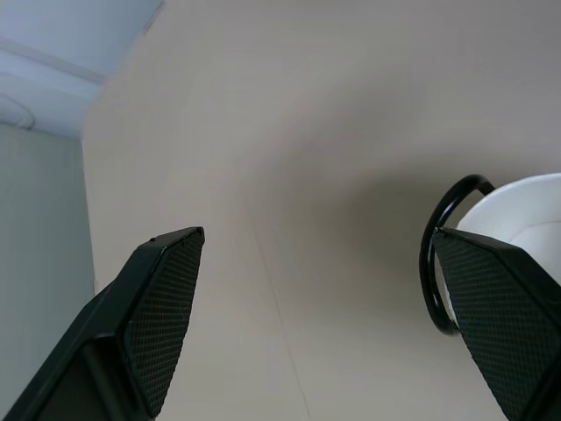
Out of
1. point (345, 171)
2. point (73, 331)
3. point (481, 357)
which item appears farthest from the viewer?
point (345, 171)

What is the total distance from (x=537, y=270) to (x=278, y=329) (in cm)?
29.7

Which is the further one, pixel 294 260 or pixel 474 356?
pixel 294 260

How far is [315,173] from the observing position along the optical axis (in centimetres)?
32.4

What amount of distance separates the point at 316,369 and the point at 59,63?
34.78 inches

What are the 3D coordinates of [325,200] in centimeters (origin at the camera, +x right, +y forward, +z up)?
(4.1, 31.5, 1.1)

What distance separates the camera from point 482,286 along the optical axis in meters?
0.08

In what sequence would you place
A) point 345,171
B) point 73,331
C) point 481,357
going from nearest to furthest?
point 73,331
point 481,357
point 345,171

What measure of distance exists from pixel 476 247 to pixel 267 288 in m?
0.29

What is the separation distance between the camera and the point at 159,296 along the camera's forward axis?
0.230 ft

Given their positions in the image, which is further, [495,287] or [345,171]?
[345,171]

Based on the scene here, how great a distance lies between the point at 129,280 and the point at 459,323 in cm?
8.2

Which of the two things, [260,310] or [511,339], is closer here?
[511,339]

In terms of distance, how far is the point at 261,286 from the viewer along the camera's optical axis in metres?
0.36

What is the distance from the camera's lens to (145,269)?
0.224 feet

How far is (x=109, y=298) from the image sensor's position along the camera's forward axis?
0.06 m

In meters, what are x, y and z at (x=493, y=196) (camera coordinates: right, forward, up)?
(0.089, 0.143, 0.007)

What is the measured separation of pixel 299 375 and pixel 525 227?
23.2cm

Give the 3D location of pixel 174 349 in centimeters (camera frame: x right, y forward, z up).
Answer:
(-2.4, 8.0, -3.2)

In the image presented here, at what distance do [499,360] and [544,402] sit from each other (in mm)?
11

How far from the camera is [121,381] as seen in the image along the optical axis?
61mm

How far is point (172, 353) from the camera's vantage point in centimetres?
7.9

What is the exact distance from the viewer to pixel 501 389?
0.238ft
